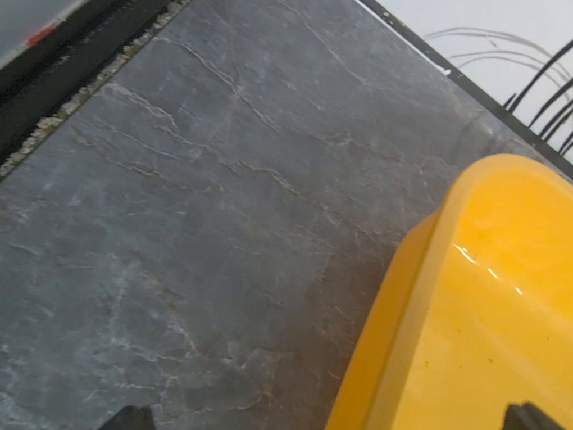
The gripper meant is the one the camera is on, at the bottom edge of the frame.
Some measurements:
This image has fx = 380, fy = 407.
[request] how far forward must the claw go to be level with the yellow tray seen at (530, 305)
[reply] ~119 mm.
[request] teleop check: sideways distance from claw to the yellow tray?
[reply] Right: 127 mm.
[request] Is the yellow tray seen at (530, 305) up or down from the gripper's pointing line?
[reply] Down.
